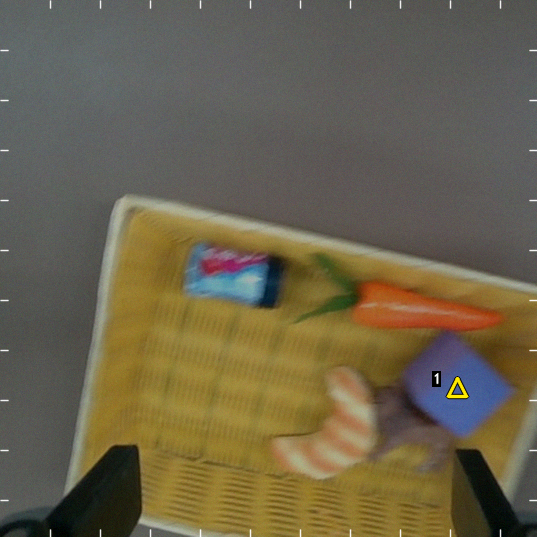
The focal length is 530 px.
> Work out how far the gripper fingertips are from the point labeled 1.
Around 0.316 meters
